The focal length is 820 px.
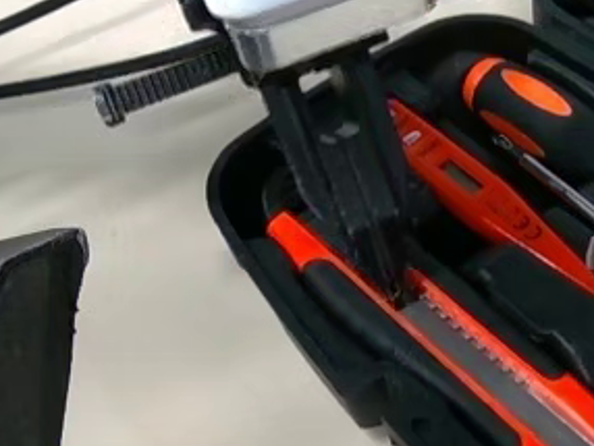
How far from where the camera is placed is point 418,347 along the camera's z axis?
227 mm

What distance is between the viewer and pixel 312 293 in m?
0.247

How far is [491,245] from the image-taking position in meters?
0.253

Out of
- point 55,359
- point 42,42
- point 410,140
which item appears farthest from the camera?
point 42,42

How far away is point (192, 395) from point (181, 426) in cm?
1.0

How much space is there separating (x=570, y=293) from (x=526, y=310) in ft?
0.046

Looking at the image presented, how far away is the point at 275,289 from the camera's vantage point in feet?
0.804

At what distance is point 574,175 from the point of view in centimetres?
25.8

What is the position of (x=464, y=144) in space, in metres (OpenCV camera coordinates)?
(0.055, -0.026, 0.275)

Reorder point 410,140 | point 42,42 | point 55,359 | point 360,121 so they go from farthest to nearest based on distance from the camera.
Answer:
point 42,42
point 410,140
point 360,121
point 55,359

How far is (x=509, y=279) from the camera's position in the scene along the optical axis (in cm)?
23.7

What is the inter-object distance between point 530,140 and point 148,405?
0.146m

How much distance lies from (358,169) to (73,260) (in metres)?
0.129

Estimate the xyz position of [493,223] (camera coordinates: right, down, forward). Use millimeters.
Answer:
(59, 0, 250)

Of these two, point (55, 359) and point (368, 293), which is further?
point (368, 293)

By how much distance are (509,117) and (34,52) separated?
216mm

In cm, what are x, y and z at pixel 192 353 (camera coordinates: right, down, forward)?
(-3.3, 4.1, 25.9)

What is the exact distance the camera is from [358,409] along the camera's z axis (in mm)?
222

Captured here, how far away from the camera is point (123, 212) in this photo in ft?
0.989

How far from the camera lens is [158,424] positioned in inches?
9.63

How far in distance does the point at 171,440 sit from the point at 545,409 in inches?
4.16
